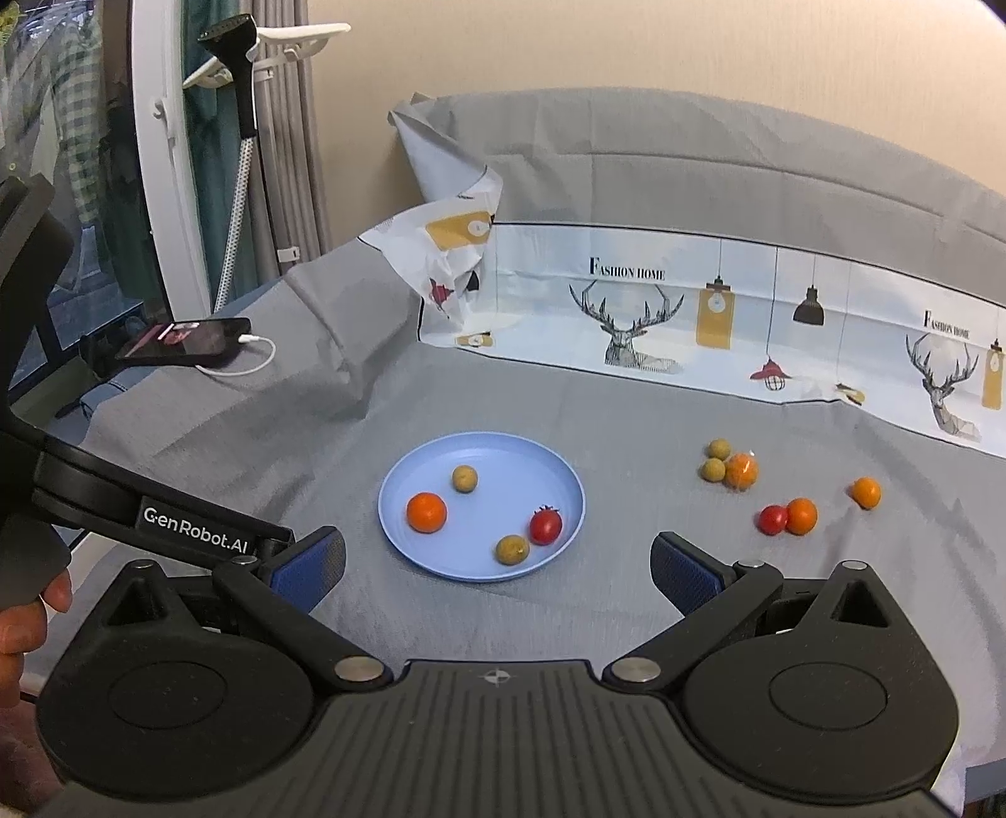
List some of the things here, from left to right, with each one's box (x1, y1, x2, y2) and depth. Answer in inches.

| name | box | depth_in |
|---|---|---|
| black smartphone | [116, 317, 251, 367] | 15.8 |
| gray curtain | [241, 0, 332, 282] | 36.1 |
| blue plate | [378, 432, 585, 582] | 19.2 |
| orange fruit | [406, 492, 447, 534] | 16.6 |
| red tomato | [529, 506, 562, 546] | 16.2 |
| orange fruit | [724, 452, 758, 491] | 18.1 |
| red tomato | [757, 505, 788, 536] | 16.1 |
| orange fruit | [787, 498, 818, 535] | 15.8 |
| orange fruit | [849, 477, 882, 510] | 16.5 |

